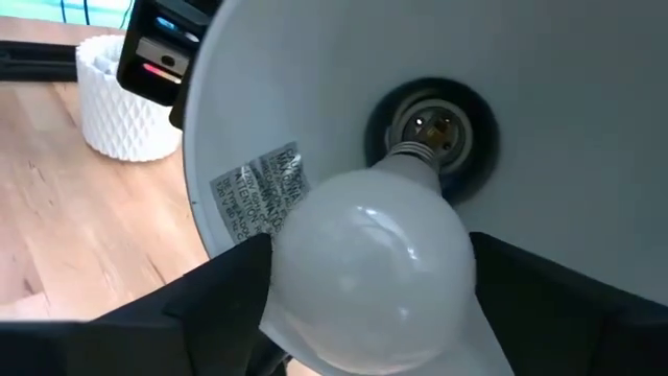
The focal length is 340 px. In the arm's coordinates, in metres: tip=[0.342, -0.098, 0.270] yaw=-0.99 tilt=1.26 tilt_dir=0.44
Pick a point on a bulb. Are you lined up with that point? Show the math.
Bulb: pixel (374, 266)
Going straight down, the gripper lands at: (372, 247)
Offset right in the image ~ -0.007 m
Offset up in the image ~ -0.018 m
Image right, in the arm's axes = (cos(yaw), sin(yaw)) = (cos(-0.99), sin(-0.99)) = (0.549, -0.836)
Image up, in the arm's axes = (-sin(yaw), cos(yaw)) = (0.836, 0.549)
Move = offset right * image right + offset up * image up = -0.007 * (0.549, -0.836) + (-0.018) * (0.836, 0.549) = (-0.019, -0.004) m
Target = tip + move = (0.342, -0.098) + (-0.019, -0.004) = (0.323, -0.102) m
Distance to move = sqrt((-0.019)**2 + (-0.004)**2) = 0.019 m
Lined up (within 0.02 m)? 0.019 < 0.02, so yes
